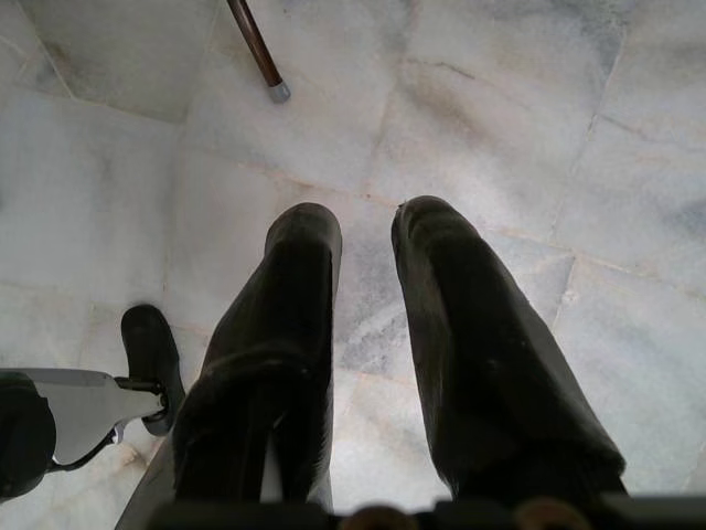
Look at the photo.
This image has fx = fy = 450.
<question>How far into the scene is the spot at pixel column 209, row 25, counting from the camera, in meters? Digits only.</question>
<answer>0.633</answer>
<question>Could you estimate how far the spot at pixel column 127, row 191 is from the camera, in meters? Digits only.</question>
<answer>0.655</answer>
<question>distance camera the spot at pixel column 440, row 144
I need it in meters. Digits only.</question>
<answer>0.644</answer>
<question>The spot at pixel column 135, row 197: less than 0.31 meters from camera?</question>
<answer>no</answer>
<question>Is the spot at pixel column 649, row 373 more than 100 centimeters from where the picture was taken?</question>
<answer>no</answer>
